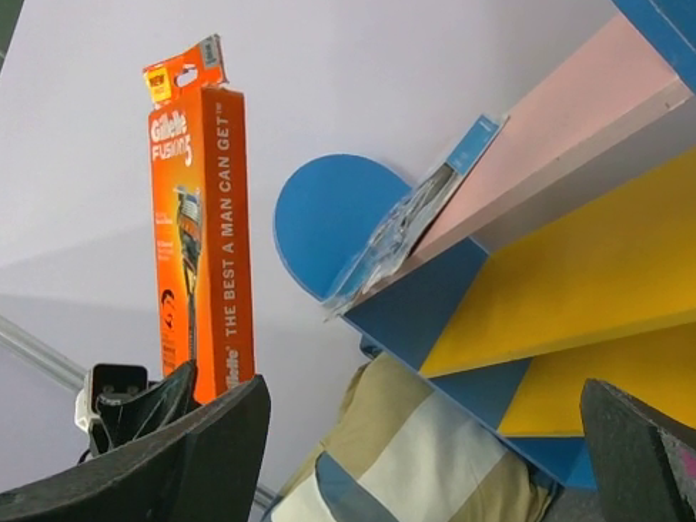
How much more forward travel do the fingers need to be level with the orange box at (197,136) (cm)? 18.8 centimetres
With respect to the gripper, is the orange box at (197,136) located on the left or on the right? Left
